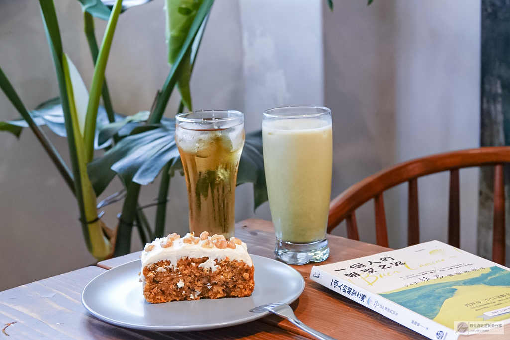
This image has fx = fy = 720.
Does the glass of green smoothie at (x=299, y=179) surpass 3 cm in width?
yes
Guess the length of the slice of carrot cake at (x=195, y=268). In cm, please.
approx. 9.9 cm
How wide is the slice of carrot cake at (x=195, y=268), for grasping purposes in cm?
approx. 5.7 cm
